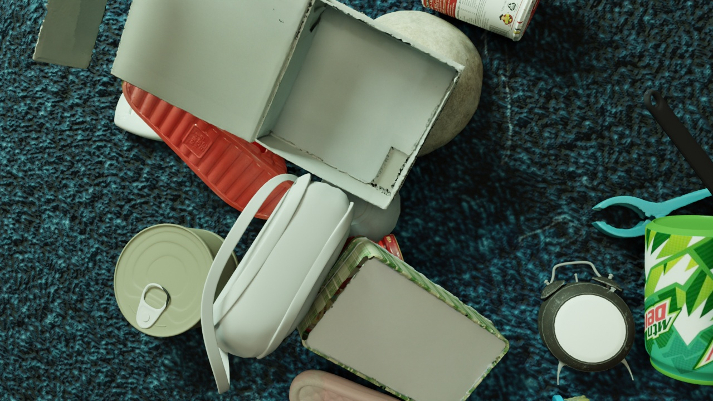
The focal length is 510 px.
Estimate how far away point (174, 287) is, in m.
0.579
